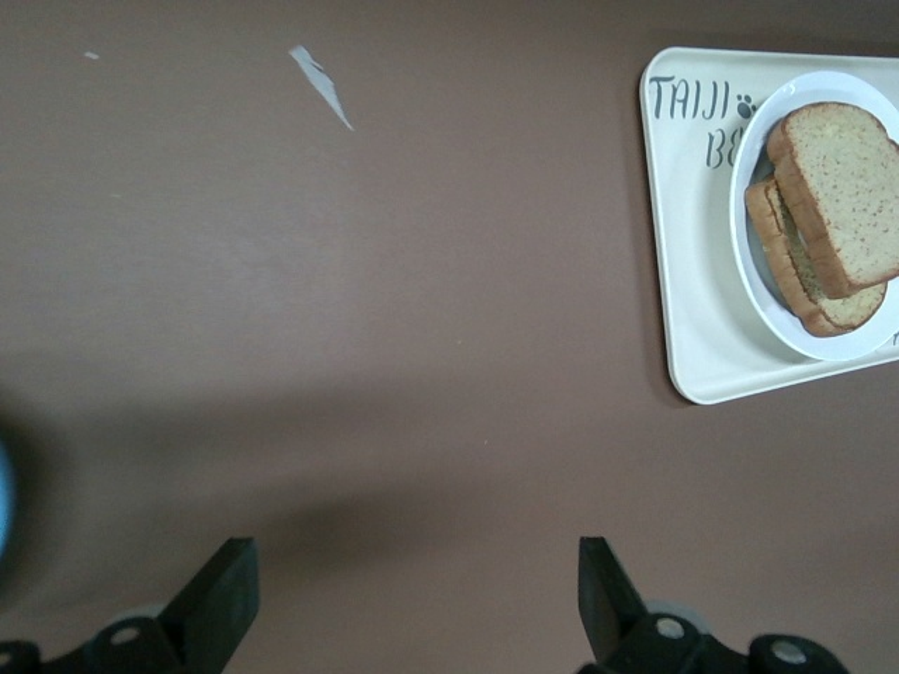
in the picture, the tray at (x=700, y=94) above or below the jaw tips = above
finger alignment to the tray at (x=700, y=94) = right 199 mm; up 230 mm
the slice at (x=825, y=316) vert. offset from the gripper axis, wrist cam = up 61 mm
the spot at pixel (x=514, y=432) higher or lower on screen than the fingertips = higher
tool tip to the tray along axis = 271 mm
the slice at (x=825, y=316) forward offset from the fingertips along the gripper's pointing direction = 251 mm
